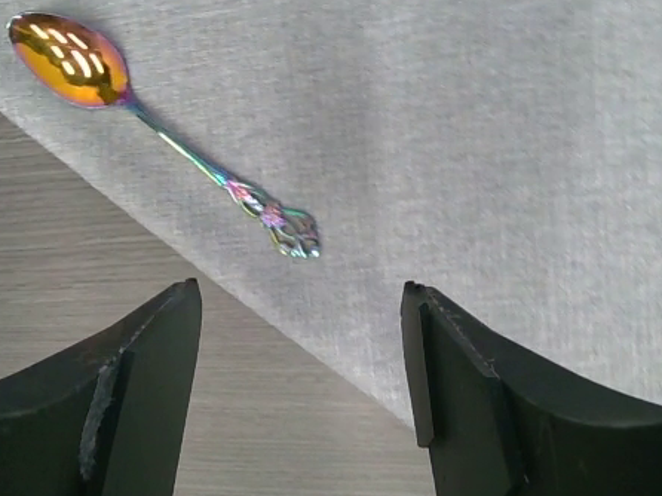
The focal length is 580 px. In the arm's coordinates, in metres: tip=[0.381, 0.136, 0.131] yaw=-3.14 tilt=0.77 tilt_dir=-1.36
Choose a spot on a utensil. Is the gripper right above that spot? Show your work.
Utensil: pixel (67, 55)
Going straight down, the gripper lands at: (354, 239)
Offset right in the picture ≈ -0.122 m
Offset up in the picture ≈ 0.078 m
Picture right, in the arm's axes = (cos(yaw), sin(yaw)) = (cos(-3.14), sin(-3.14)) = (-1.000, -0.002)
Picture up, in the arm's axes = (-sin(yaw), cos(yaw)) = (0.002, -1.000)
Move = offset right × picture right + offset up × picture up = -0.122 × (-1.000, -0.002) + 0.078 × (0.002, -1.000) = (0.122, -0.078) m
Goal = tip + move = (0.381, 0.136) + (0.122, -0.078) = (0.503, 0.058) m
Distance to move = √(0.122² + (-0.078)²) = 0.145 m
Lined up (within 0.02 m)? 0.145 ≥ 0.02, so no
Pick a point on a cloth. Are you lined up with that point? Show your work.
Cloth: pixel (503, 74)
Going straight down, the gripper lands at: (354, 239)
Offset right in the picture ≈ 0.060 m
Offset up in the picture ≈ 0.070 m
Picture right, in the arm's axes = (cos(yaw), sin(yaw)) = (cos(-3.14), sin(-3.14)) = (-1.000, -0.002)
Picture up, in the arm's axes = (-sin(yaw), cos(yaw)) = (0.002, -1.000)
Move = offset right × picture right + offset up × picture up = 0.060 × (-1.000, -0.002) + 0.070 × (0.002, -1.000) = (-0.060, -0.070) m
Goal = tip + move = (0.381, 0.136) + (-0.060, -0.070) = (0.321, 0.066) m
Distance to move = √((-0.060)² + (-0.070)²) = 0.092 m
Lined up (within 0.02 m)? 0.092 ≥ 0.02, so no
